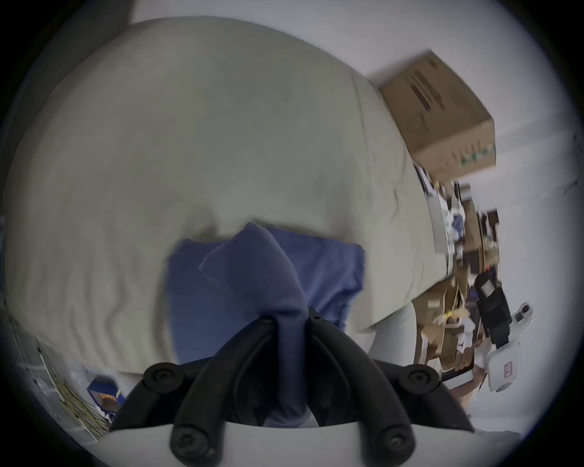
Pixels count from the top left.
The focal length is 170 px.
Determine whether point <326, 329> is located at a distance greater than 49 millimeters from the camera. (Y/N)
Y
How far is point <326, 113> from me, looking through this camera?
366 millimeters.
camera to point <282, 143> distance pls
Maybe 280 millimeters.
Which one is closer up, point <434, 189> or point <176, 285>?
Pretty sure it's point <176, 285>.
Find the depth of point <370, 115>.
Looks like 511 millimeters.
